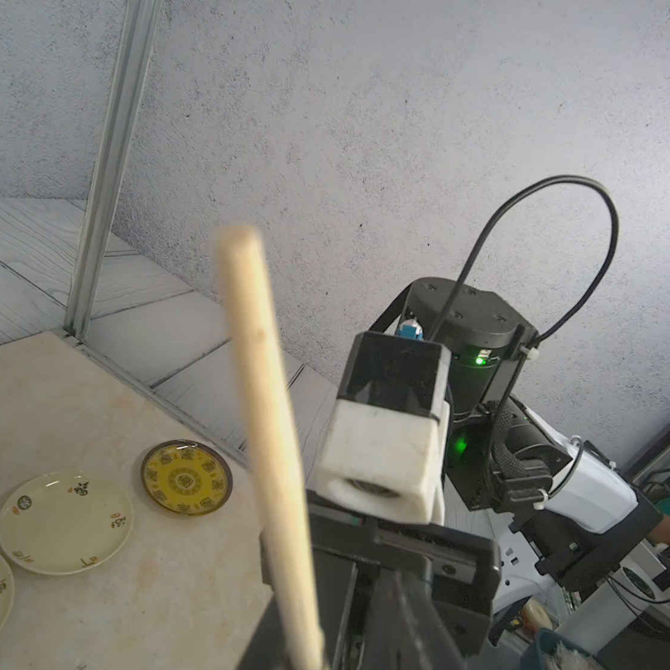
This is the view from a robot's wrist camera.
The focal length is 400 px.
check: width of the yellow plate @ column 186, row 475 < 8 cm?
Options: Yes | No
No
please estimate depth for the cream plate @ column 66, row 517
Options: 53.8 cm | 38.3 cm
53.8 cm
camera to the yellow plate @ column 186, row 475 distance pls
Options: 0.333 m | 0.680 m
0.680 m
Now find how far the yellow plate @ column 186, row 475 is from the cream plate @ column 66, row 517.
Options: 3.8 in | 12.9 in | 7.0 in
7.0 in
